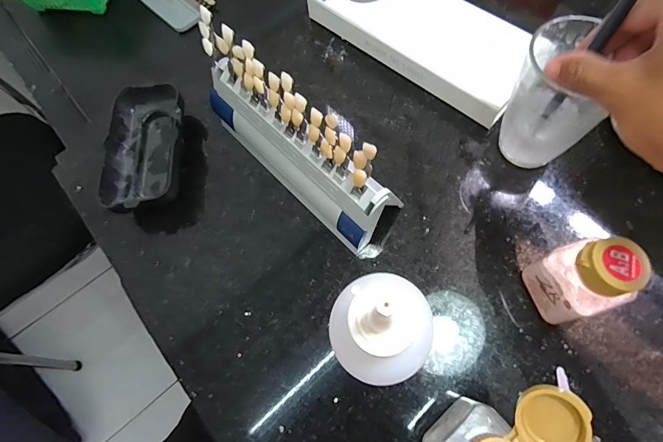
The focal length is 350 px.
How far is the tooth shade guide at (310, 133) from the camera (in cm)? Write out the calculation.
Opposite edges: (199, 7), (403, 205)
True size ≈ 20.3 cm
Apparent size = sqrt((403 - 199)^2 + (205 - 7)^2) = 284 px
Depth = focal length * true size / apparent size = 350 * 20.3 / 284 = 25.0 cm
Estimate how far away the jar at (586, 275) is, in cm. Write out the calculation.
Opposite edges: (530, 297), (649, 258)
True size ≈ 7.6 cm
Apparent size = sqrt((649 - 530)^2 + (297 - 258)^2) = 125 px
Depth = focal length * true size / apparent size = 350 * 7.6 / 125 = 21.3 cm
